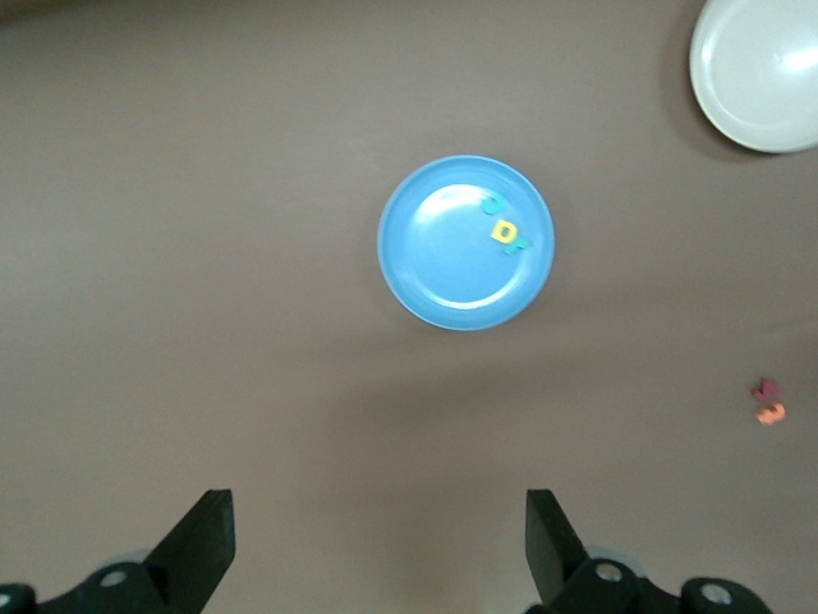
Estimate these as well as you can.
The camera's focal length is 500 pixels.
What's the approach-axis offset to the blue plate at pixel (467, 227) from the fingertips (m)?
0.424
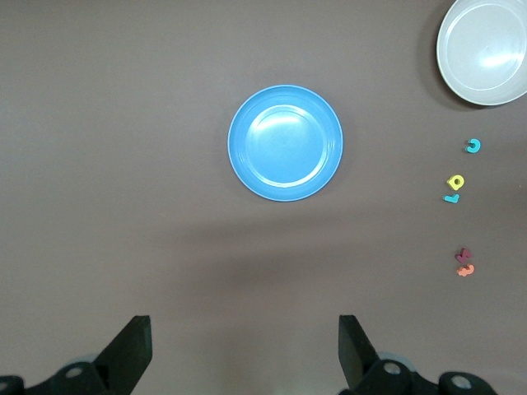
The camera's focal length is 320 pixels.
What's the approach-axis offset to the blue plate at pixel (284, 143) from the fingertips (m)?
0.413
